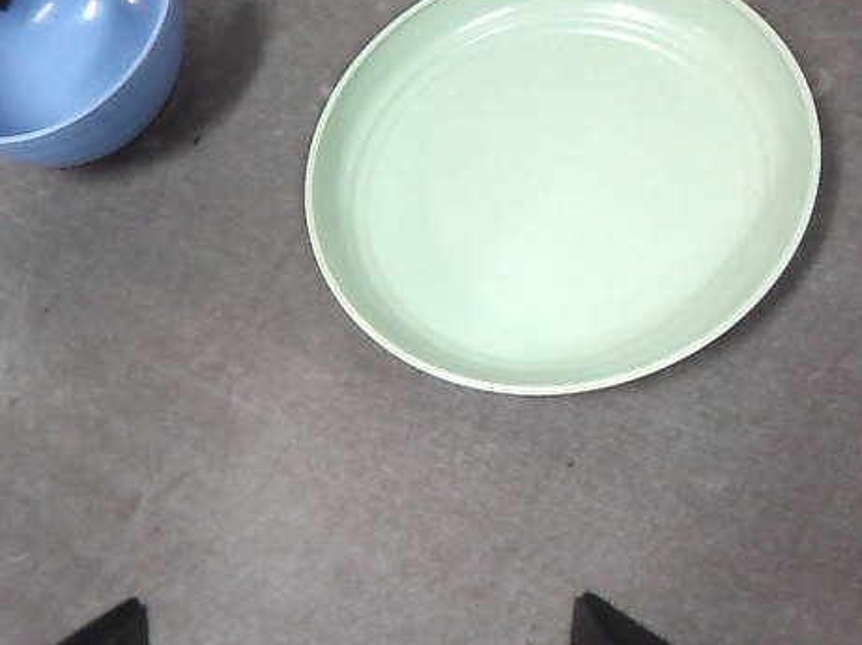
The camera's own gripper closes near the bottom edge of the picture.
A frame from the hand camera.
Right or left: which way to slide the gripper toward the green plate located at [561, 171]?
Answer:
From what I can see, right.
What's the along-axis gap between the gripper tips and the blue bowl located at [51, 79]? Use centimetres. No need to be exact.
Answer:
Roughly 37 cm ahead of the tips.
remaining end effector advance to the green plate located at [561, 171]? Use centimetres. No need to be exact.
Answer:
About 27 cm along the axis.
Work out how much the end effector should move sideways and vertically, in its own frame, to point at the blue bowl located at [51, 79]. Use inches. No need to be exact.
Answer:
The gripper should go 6 in left and 3 in up.
